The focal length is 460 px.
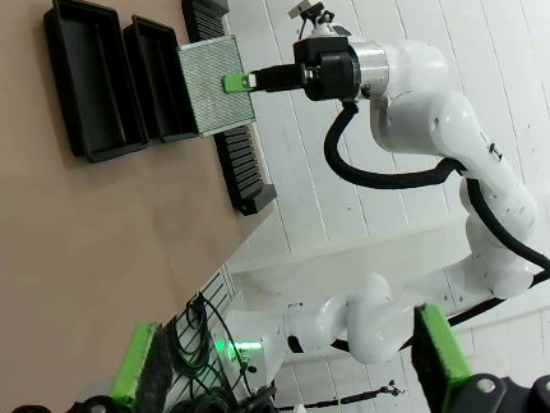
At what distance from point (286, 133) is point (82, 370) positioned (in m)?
1.756

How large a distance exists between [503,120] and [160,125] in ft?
5.635

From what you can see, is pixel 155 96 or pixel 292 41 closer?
pixel 155 96

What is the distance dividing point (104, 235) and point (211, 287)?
555 millimetres

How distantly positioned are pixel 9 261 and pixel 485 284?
0.799 m

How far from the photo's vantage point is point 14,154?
0.380 metres

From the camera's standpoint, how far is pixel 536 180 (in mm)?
1853

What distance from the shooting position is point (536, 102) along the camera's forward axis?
5.898 ft

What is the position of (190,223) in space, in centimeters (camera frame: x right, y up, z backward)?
(-13.3, -2.7, -71.7)

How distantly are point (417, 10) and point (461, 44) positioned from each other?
0.802 ft

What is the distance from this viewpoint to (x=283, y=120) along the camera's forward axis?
2066 mm

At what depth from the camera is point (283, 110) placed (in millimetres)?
2056

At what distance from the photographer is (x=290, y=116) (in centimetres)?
205.6

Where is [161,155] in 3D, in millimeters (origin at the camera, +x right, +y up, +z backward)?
(-169, 74, -668)

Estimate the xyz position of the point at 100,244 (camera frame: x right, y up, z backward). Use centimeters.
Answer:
(-19.4, -4.4, -48.6)

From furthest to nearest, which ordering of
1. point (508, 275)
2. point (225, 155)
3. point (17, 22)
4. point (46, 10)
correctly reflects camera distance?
point (225, 155)
point (508, 275)
point (46, 10)
point (17, 22)

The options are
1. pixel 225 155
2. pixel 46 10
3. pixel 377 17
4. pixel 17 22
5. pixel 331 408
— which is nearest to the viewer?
pixel 17 22

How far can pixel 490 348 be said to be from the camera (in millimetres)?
2021

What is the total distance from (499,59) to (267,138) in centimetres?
112.5

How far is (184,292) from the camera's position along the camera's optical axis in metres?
0.645

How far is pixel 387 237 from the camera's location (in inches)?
80.13

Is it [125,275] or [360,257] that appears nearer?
[125,275]
